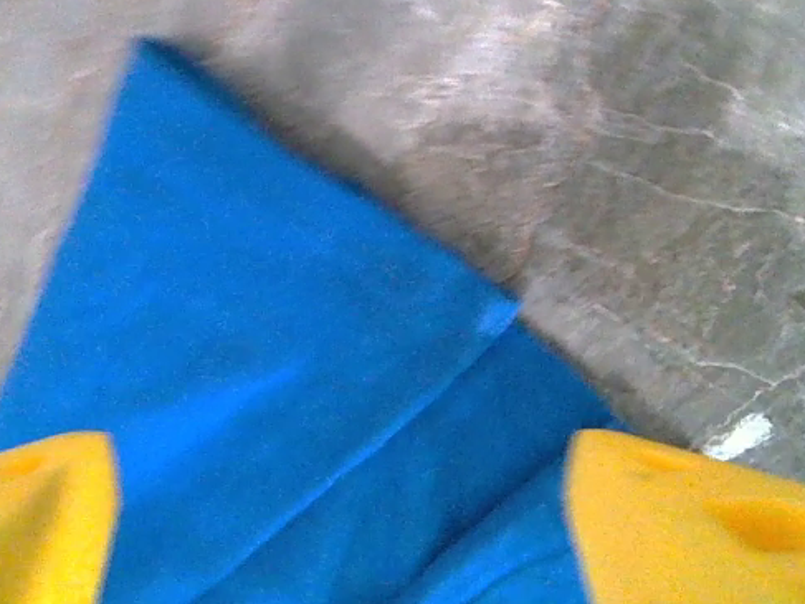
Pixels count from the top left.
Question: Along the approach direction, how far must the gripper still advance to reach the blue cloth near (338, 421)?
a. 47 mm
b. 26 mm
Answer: a

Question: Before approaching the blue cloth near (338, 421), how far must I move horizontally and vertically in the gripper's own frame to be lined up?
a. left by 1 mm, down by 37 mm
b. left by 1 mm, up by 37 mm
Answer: a

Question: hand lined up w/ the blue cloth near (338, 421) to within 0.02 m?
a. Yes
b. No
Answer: b

